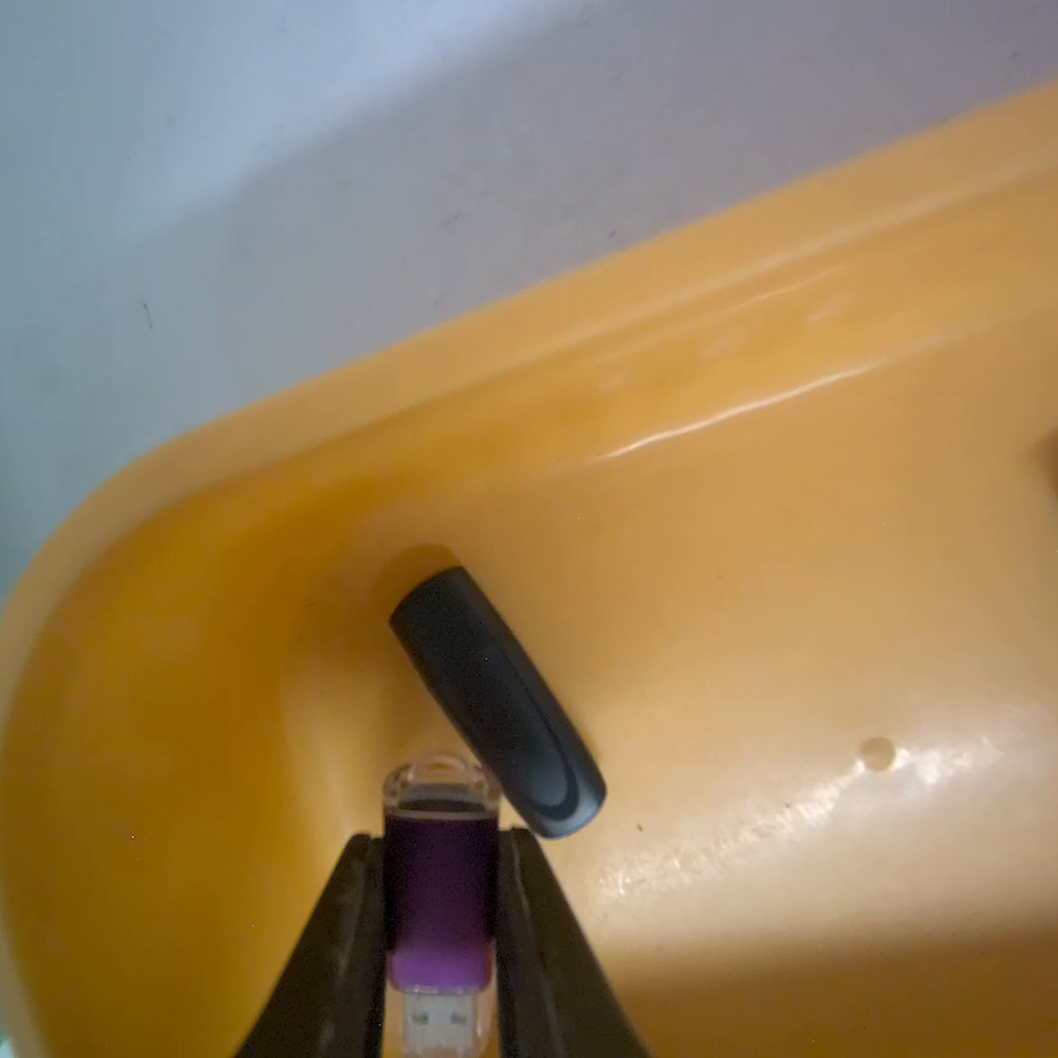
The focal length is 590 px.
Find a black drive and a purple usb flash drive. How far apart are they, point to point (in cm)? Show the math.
Black drive: at (493, 702), depth ~ 11.5 cm
Purple usb flash drive: at (441, 881), depth ~ 8.0 cm
Difference in the image plane ~ 1.6 cm
Depth difference = 11.5 - 8.0 = 3.5 cm
Distance = sqrt(difference in the image plane**2 + depth difference**2) = sqrt(1.6**2 + 3.5**2) = 3.8 cm
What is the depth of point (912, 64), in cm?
9.2
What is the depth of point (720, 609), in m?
0.110
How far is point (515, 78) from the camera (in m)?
0.105
